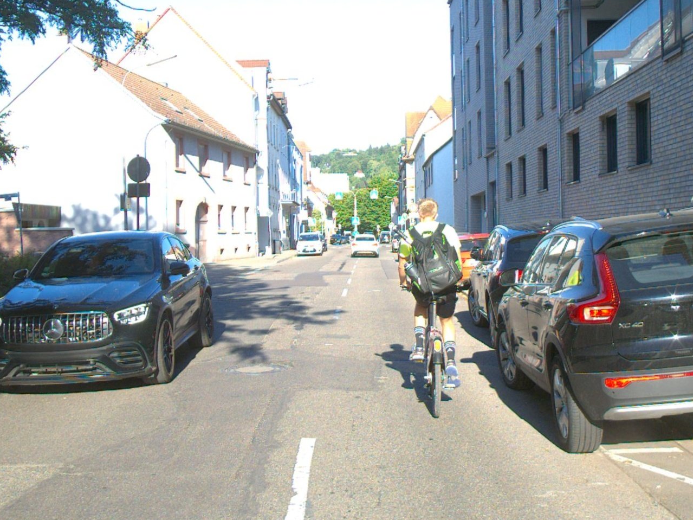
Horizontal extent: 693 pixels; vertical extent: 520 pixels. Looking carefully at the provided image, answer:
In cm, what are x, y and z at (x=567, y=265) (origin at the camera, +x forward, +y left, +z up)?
(695, -175, -4)

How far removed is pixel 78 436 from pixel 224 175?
45.6 meters

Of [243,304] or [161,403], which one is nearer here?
[161,403]

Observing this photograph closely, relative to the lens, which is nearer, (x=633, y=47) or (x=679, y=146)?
(x=679, y=146)

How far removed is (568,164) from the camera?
74.4 feet

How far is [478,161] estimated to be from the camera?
131 ft

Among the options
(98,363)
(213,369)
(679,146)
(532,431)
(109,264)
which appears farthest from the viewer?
(679,146)

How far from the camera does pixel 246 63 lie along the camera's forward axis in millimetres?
65702

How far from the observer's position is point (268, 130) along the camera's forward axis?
2629 inches

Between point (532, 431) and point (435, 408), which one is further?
point (435, 408)

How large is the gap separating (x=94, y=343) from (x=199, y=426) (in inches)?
97.0

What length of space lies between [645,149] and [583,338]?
1237 centimetres

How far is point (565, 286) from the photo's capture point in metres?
6.67

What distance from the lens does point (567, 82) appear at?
22.6m

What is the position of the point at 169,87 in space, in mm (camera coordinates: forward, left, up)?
(57097, 11554, 10740)

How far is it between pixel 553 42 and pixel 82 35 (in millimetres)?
15714

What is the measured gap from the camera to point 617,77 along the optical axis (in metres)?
18.3

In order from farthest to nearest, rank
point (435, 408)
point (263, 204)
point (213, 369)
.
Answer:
point (263, 204) > point (213, 369) > point (435, 408)

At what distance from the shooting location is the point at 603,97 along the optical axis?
19.2m

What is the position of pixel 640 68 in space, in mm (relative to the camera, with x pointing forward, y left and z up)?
(16650, -5624, 3489)

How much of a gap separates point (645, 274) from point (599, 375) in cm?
71

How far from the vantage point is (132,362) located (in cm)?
919

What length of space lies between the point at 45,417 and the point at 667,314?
5.32 meters
